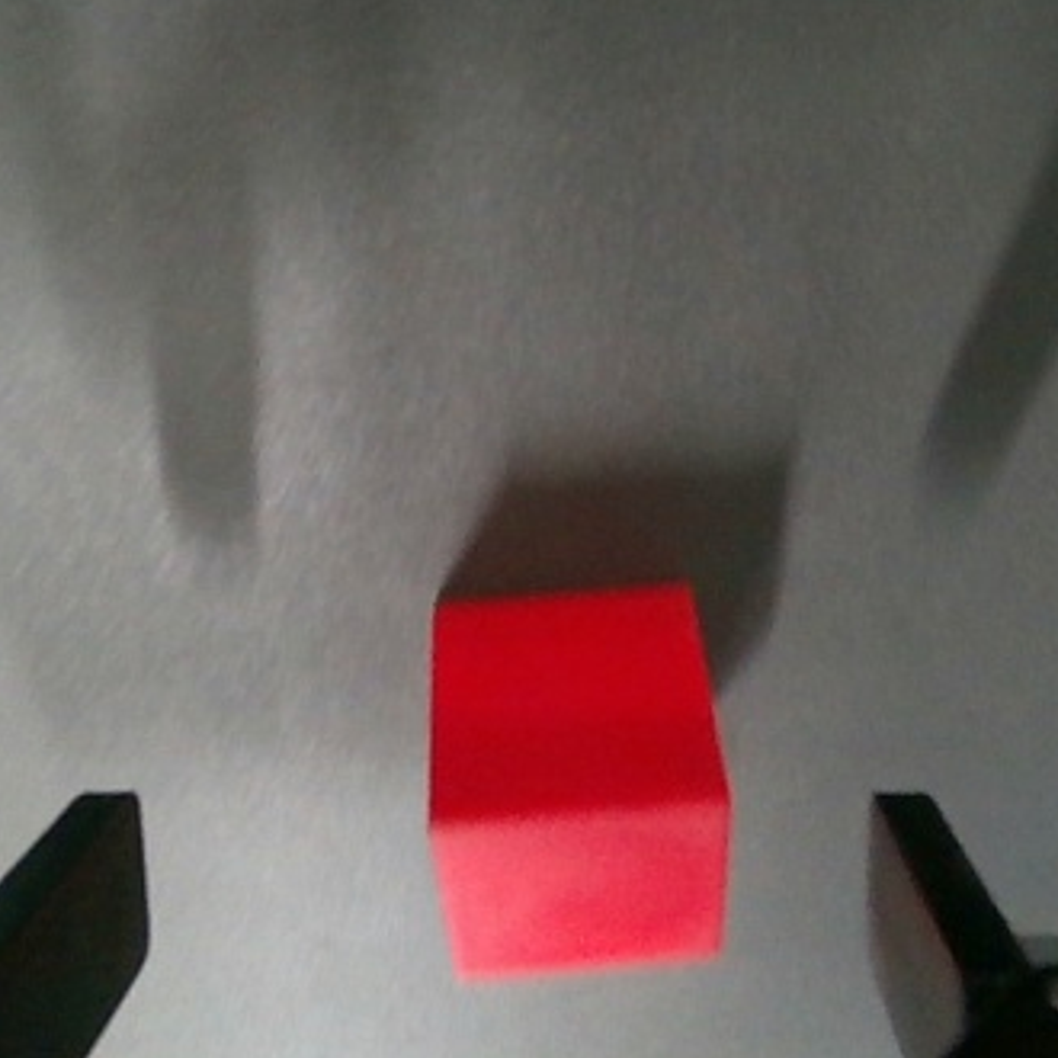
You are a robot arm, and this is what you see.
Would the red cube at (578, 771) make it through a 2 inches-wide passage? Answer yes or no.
yes

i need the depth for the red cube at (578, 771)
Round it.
6 inches

